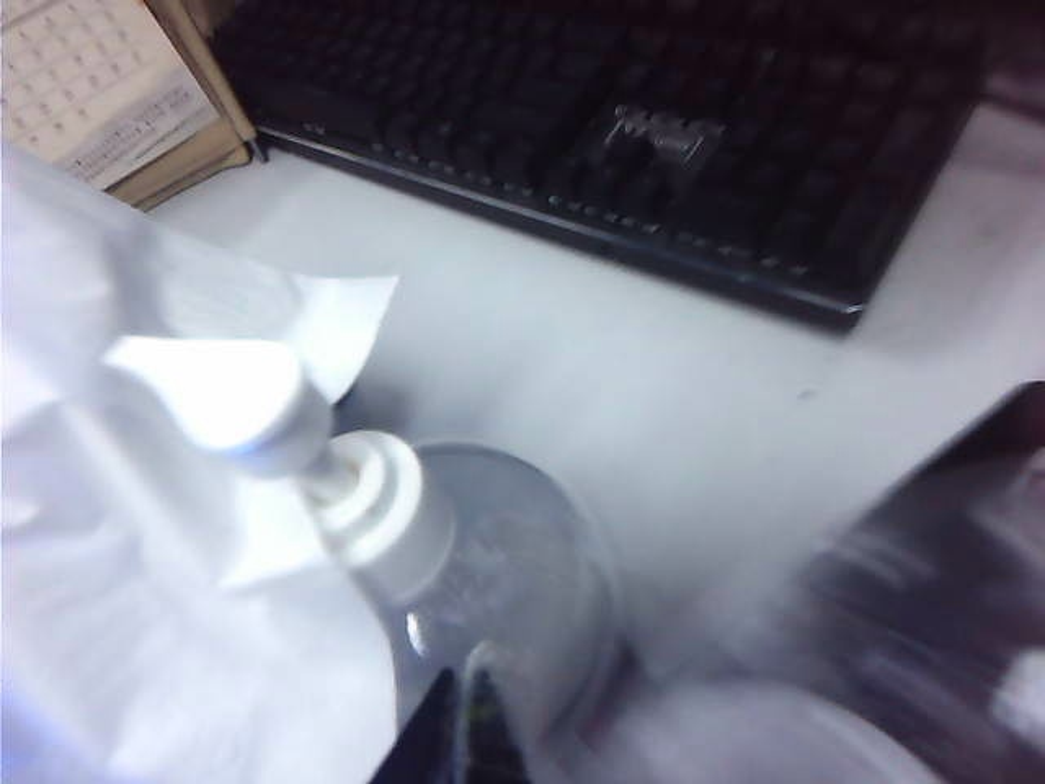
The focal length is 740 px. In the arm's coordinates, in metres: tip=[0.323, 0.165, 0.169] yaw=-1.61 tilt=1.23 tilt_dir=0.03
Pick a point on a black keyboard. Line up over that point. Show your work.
Black keyboard: at (748, 147)
Going straight down, the gripper lands: below the image
Offset right in the image ~ 0.072 m
Offset up in the image ~ 0.226 m
Image right, in the arm's axes = (cos(yaw), sin(yaw)) = (cos(-1.61), sin(-1.61)) = (-0.039, -0.999)
Image up, in the arm's axes = (-sin(yaw), cos(yaw)) = (0.999, -0.039)
Move = offset right * image right + offset up * image up = 0.072 * (-0.039, -0.999) + 0.226 * (0.999, -0.039) = (0.223, -0.081) m
New position = tip + move = (0.323, 0.165) + (0.223, -0.081) = (0.546, 0.084) m
Length of the move = sqrt(0.223**2 + (-0.081)**2) = 0.237 m
Lined up to begin with (within 0.02 m)? 0.237 >= 0.02, so no
